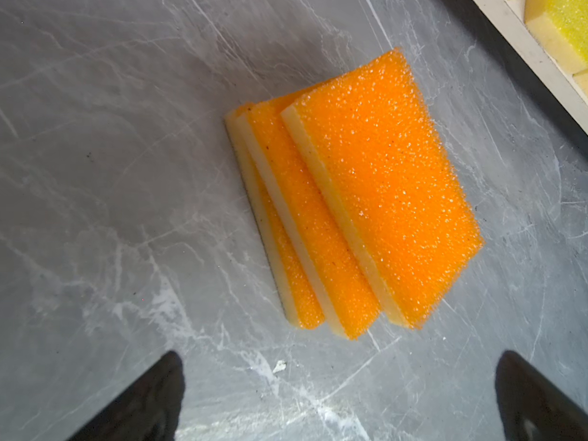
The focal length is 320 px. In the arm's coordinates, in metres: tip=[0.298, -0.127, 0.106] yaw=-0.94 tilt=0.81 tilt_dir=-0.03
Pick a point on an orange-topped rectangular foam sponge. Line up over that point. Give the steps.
Orange-topped rectangular foam sponge: pixel (360, 124)
Where the gripper would land: (239, 312)
Error right in the picture ≈ 0.032 m
Error up in the picture ≈ 0.084 m
Picture right, in the arm's axes = (cos(yaw), sin(yaw)) = (cos(-0.94), sin(-0.94)) = (0.590, -0.808)
Picture up, in the arm's axes = (-sin(yaw), cos(yaw)) = (0.808, 0.590)
Move = error right × picture right + error up × picture up = 0.032 × (0.590, -0.808) + 0.084 × (0.808, 0.590) = (0.087, 0.024) m
Goal = tip + move = (0.298, -0.127) + (0.087, 0.024) = (0.385, -0.103) m
Length of the move = √(0.087² + 0.024²) = 0.090 m
Lined up already (within 0.02 m)? 0.090 ≥ 0.02, so no
